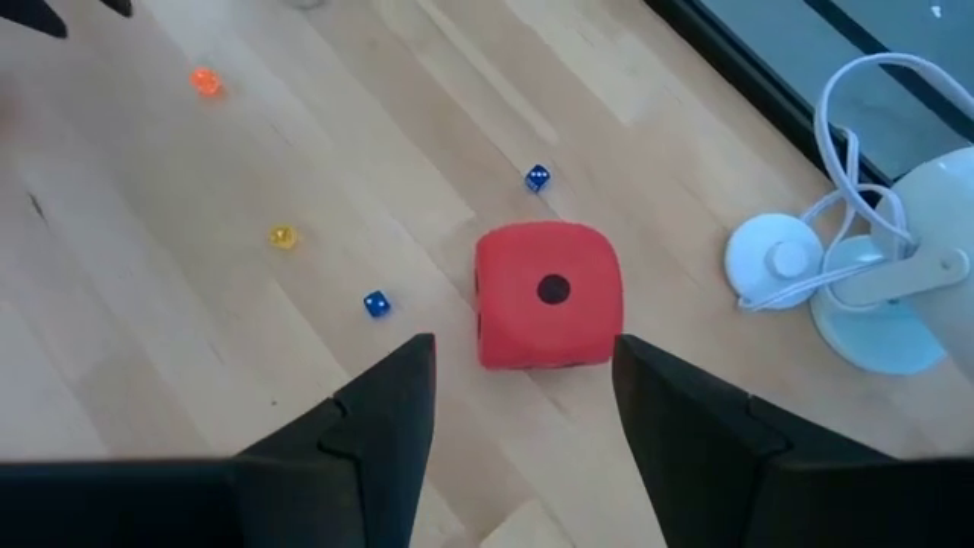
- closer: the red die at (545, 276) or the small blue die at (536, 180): the red die
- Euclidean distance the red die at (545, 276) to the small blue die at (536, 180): 115 millimeters
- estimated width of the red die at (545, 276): 79 millimeters
